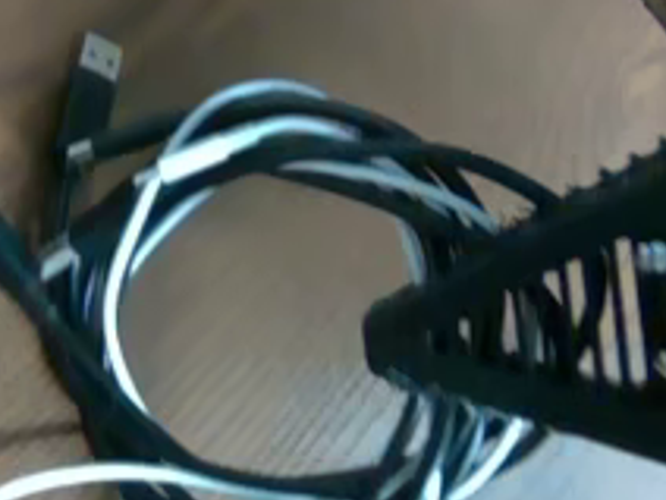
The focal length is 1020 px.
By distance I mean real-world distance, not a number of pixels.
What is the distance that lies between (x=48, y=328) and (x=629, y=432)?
13.9 cm

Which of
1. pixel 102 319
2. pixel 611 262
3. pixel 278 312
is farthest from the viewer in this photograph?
pixel 278 312

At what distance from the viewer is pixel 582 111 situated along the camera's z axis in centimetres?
60.3

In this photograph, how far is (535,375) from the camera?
234mm

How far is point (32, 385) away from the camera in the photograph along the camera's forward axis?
0.859ft

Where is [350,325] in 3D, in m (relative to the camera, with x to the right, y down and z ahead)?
(0.005, 0.028, 0.388)

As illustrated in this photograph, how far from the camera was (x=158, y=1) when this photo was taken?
33.6 cm

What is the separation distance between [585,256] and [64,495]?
5.54 inches

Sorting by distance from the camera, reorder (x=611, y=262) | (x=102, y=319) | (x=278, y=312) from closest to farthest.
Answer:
(x=611, y=262) → (x=102, y=319) → (x=278, y=312)

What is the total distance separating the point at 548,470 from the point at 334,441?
6.22 inches

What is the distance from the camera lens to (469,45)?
0.511 meters

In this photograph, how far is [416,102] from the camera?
0.459 meters

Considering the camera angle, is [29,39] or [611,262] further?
[29,39]

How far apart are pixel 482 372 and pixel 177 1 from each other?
17.5 cm

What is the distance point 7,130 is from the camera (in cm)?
27.3

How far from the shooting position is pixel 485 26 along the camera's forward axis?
0.528m

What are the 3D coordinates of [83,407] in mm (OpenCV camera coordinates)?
(-67, 43, 270)

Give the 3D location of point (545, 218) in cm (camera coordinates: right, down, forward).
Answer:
(4.2, -0.6, 23.2)

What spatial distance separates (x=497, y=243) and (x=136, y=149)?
0.122 m

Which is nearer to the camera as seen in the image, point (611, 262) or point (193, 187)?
point (611, 262)

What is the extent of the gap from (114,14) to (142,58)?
1.6 cm

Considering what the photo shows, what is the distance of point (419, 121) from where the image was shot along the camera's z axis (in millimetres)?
459
